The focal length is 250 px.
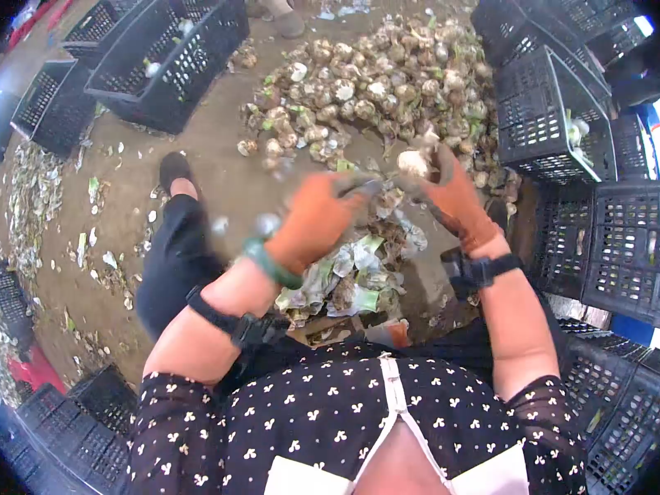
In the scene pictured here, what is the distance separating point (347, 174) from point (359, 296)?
395mm

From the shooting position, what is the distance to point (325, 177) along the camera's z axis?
9.66 inches

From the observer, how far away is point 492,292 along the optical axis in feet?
0.818

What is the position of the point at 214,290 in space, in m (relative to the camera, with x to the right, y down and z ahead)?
(-0.110, 0.041, 0.224)

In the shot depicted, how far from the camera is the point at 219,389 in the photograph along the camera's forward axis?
0.677 feet

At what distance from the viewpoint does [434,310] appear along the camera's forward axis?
2.193ft

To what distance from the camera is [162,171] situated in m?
0.568

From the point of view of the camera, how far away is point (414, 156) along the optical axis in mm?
289

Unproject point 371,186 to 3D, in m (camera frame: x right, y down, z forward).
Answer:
(0.044, -0.064, 0.261)

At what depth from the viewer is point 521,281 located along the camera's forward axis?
0.767 ft

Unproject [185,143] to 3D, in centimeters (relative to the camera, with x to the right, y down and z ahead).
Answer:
(-40.1, -28.8, 57.9)

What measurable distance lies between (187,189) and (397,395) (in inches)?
23.36

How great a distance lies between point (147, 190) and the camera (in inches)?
22.12

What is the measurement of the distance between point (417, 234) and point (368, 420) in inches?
21.42

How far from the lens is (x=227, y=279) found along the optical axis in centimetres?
22.7
